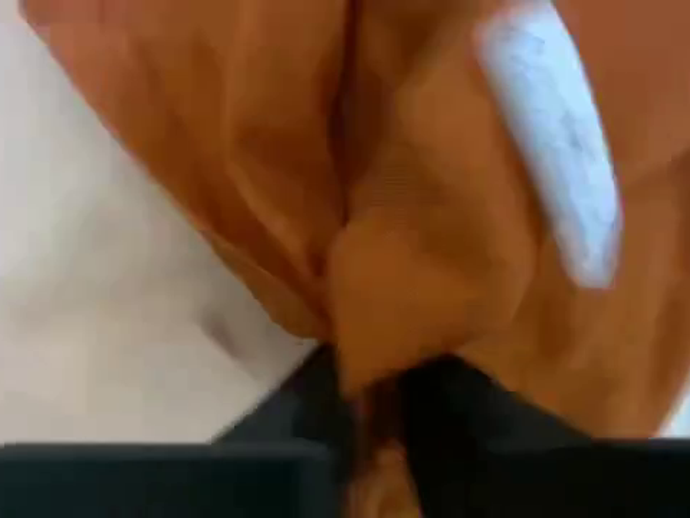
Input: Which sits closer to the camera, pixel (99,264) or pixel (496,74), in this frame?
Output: pixel (496,74)
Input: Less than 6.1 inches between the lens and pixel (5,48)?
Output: yes
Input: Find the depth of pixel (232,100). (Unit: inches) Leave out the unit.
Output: 4.4
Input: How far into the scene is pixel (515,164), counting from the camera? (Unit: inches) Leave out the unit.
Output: 4.0
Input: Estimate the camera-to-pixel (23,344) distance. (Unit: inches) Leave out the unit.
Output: 4.8
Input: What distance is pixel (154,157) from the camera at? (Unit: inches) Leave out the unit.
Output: 4.6
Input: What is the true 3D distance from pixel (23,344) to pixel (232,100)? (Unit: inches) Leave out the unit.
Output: 3.4
